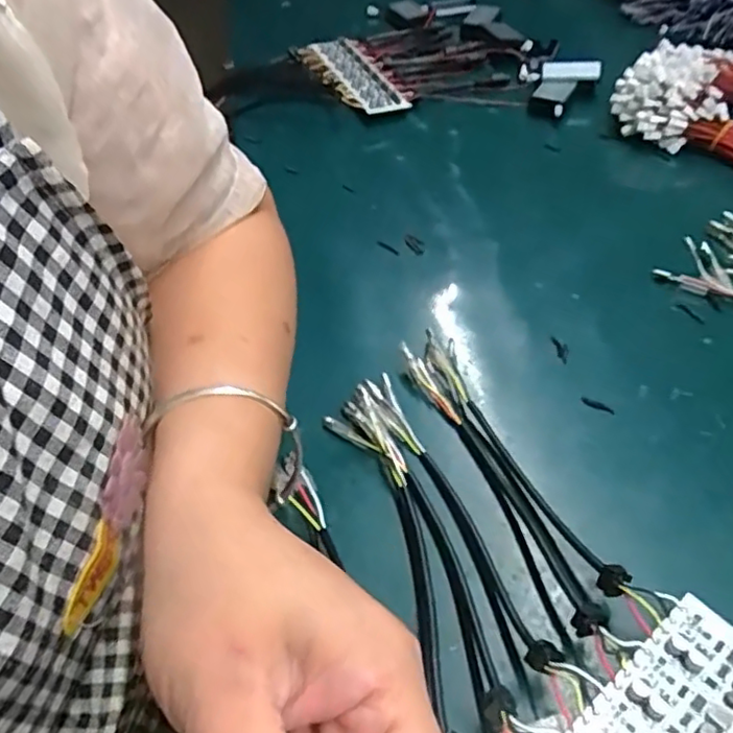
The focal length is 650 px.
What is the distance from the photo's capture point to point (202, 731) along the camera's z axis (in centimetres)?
14.9

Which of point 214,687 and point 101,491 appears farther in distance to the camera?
point 101,491

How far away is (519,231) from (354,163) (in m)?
0.158

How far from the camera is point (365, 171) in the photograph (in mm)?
516

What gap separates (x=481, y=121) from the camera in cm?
56.3

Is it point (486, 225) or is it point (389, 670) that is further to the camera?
point (486, 225)

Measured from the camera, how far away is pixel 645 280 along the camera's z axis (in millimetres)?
412

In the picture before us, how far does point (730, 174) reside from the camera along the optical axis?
478 mm

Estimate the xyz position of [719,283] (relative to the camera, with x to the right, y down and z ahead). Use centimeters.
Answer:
(21.5, -5.1, 39.4)

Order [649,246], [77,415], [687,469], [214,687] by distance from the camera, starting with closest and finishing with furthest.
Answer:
[214,687]
[77,415]
[687,469]
[649,246]

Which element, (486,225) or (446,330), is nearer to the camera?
(446,330)

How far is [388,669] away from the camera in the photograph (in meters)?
0.165

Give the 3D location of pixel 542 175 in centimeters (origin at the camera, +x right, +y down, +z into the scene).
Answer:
(13.6, -14.7, 50.1)

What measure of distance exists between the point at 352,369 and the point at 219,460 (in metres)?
0.162

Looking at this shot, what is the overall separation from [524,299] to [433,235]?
0.281ft

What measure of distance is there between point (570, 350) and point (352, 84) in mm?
358

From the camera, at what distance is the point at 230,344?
0.919 ft

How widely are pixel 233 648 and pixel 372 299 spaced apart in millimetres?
276

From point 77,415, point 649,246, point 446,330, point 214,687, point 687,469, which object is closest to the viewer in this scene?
point 214,687

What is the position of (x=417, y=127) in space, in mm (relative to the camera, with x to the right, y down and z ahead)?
(44, -205, 557)

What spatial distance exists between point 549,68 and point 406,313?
310 mm

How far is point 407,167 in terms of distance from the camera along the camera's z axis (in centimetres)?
51.3

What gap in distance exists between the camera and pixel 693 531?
294 mm
